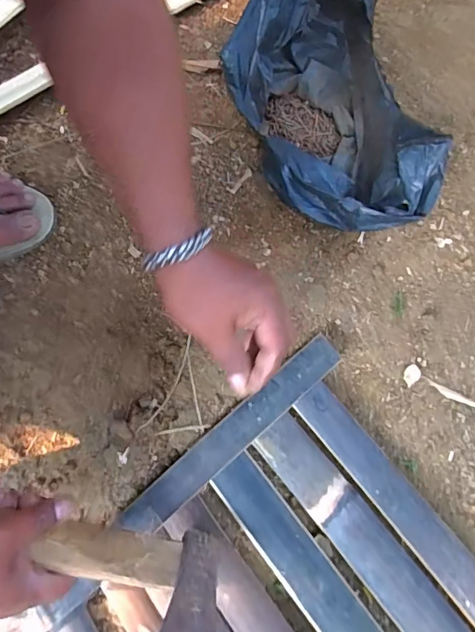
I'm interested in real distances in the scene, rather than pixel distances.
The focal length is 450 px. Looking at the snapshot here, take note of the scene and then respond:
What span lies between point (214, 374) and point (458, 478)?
10.14 inches

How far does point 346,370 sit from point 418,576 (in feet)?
0.59

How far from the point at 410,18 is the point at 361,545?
2.031ft

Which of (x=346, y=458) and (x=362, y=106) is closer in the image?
(x=346, y=458)

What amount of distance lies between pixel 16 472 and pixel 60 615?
0.410ft

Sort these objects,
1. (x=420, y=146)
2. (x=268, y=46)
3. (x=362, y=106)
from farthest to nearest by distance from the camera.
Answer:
1. (x=362, y=106)
2. (x=268, y=46)
3. (x=420, y=146)

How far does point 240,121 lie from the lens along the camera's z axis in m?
0.52

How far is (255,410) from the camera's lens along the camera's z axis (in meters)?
0.46

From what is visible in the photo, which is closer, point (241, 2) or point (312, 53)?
point (312, 53)

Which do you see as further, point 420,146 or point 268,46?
point 268,46

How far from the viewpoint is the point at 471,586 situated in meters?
0.45

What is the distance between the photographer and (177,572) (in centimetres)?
41.6

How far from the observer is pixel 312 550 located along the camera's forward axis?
1.490 feet

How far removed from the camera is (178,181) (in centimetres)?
31.7

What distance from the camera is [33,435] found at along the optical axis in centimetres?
48.6

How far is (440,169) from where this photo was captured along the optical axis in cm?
41.5

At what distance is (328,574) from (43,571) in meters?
0.24

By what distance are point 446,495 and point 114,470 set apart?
0.32 metres

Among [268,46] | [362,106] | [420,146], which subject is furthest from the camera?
[362,106]

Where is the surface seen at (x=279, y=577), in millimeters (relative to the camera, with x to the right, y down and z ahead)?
(36, 223, 457)

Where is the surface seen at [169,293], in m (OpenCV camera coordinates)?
(-0.052, -0.020, 0.347)

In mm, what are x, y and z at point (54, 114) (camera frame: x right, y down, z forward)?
(-238, -263, 546)

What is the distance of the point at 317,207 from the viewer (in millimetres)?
453
